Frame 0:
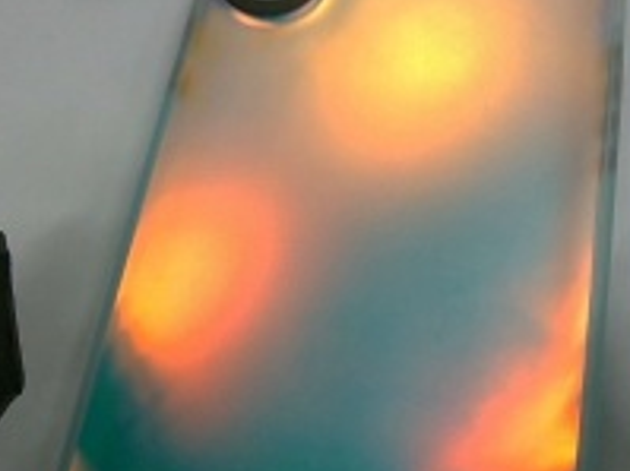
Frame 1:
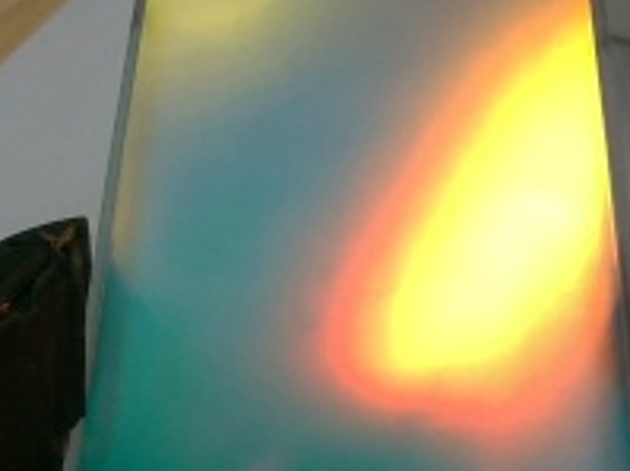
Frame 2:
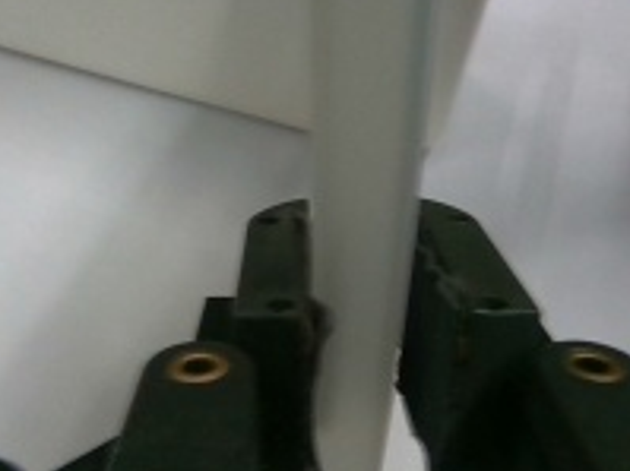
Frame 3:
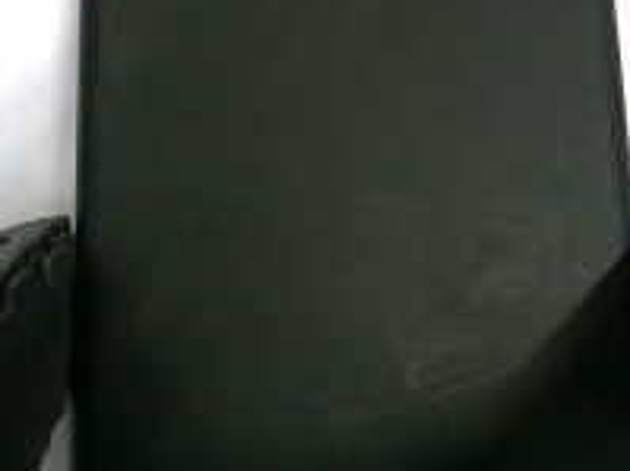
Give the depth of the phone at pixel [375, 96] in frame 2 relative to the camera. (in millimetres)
67mm

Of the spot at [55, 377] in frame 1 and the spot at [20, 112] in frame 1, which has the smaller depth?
The spot at [55, 377] in frame 1

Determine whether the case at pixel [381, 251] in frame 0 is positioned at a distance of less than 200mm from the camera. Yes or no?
Yes

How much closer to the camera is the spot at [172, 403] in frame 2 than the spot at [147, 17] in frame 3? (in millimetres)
28mm

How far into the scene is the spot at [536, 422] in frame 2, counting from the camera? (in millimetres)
73mm

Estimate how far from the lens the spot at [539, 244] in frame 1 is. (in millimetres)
87mm

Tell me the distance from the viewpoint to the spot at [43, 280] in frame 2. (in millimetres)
252mm

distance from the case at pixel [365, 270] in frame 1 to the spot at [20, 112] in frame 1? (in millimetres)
324mm

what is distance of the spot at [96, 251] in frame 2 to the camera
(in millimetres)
262mm

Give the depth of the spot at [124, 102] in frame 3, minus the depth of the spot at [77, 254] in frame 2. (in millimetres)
-169mm

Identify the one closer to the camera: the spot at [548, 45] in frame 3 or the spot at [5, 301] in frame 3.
The spot at [5, 301] in frame 3

